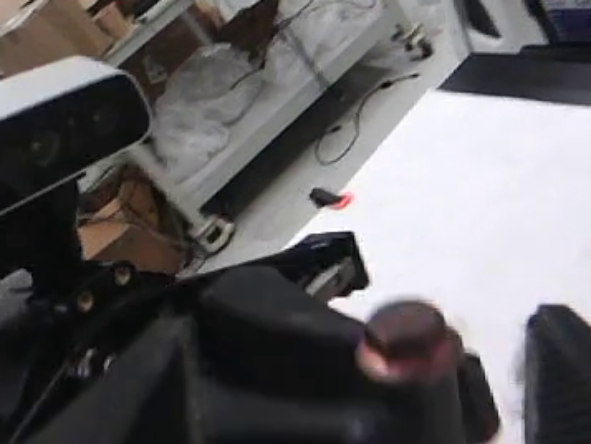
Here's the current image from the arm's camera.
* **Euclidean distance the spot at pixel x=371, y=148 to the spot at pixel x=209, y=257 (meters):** 0.54
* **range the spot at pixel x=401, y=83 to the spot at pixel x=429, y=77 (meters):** 0.10
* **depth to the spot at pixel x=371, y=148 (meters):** 2.20
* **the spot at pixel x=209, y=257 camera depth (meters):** 2.29
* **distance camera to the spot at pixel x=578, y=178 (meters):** 0.64
